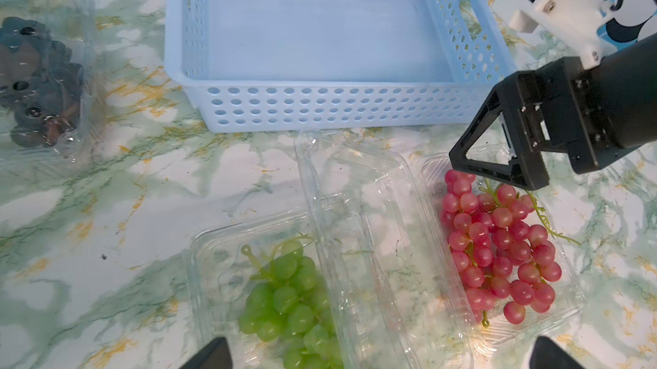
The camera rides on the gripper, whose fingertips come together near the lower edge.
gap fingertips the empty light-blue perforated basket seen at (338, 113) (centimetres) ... 25.6
